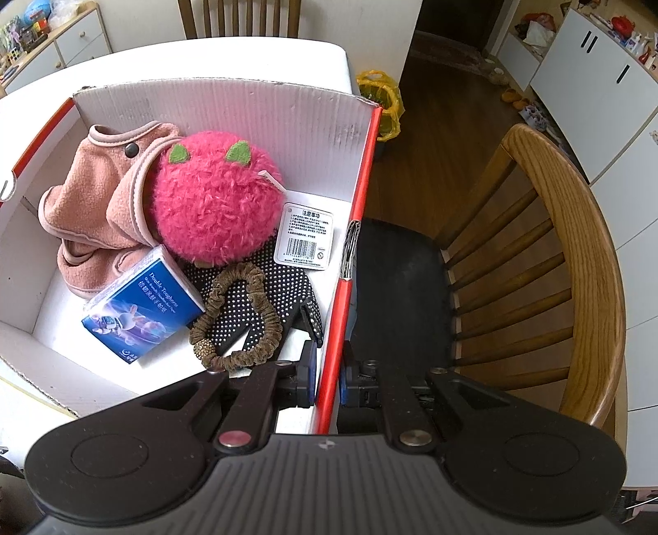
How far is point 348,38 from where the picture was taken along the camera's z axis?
2.941 feet

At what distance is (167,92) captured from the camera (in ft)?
0.577

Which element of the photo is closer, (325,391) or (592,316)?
(325,391)

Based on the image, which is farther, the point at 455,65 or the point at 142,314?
the point at 455,65

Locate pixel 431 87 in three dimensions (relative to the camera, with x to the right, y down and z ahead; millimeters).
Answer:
(619, -1122, 1541)

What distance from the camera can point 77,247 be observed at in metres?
0.181

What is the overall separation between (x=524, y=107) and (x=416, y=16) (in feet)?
4.068

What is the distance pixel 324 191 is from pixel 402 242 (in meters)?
0.400

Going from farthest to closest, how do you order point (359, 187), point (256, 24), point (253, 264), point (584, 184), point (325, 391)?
point (256, 24), point (584, 184), point (253, 264), point (359, 187), point (325, 391)

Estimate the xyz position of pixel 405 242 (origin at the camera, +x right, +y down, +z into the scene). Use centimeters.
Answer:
(15.8, -6.6, 61.7)

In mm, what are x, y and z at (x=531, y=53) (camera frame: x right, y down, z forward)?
(1431, -1558, 1394)

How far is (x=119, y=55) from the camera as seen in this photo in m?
0.367

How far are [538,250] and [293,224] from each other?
1283mm

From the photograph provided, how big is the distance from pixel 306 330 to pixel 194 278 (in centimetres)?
8.6

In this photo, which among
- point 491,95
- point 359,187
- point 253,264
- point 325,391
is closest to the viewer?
point 325,391

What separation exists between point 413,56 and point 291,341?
2236 millimetres

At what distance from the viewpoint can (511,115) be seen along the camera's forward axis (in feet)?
5.123

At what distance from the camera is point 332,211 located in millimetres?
249

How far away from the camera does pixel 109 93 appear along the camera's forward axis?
0.561 ft

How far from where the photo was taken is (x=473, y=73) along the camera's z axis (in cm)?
173.1

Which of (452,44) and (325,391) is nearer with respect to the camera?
(325,391)

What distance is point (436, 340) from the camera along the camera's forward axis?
537mm

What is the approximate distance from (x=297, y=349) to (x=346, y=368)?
107 millimetres
